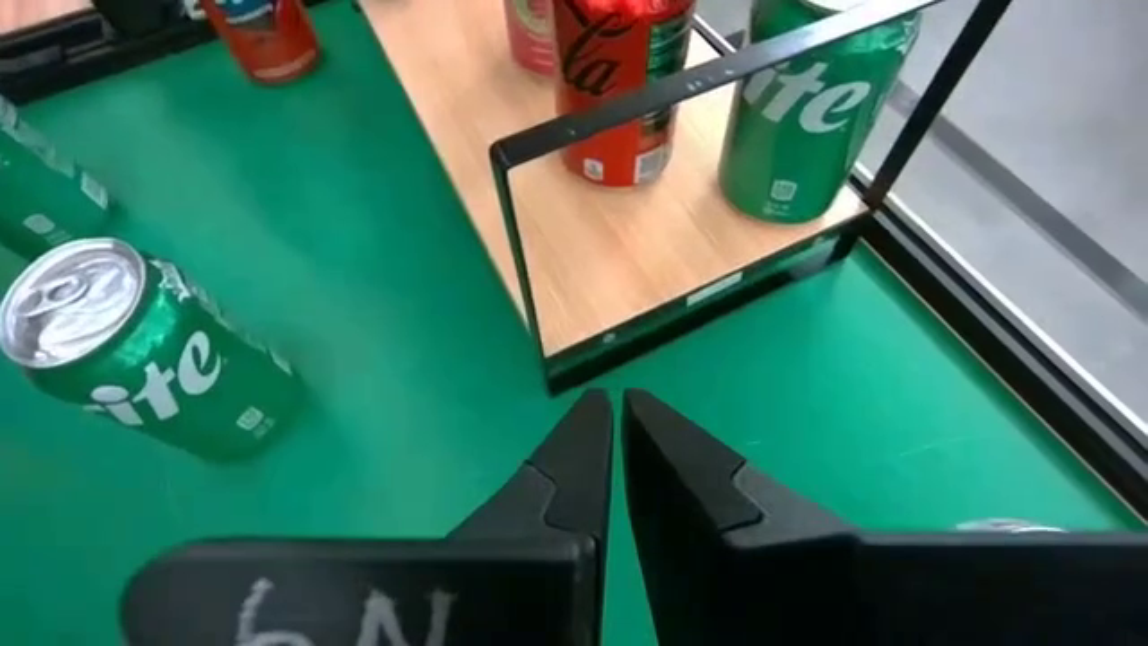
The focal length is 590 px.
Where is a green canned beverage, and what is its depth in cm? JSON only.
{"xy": [121, 340], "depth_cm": 21.2}
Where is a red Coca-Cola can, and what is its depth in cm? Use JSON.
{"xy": [531, 26], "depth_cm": 33.9}
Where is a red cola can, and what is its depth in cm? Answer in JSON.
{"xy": [619, 36], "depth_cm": 23.7}
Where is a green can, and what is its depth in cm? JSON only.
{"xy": [808, 104], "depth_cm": 23.5}
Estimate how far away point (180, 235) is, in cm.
38.6
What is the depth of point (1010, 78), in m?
1.587
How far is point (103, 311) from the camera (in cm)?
21.3
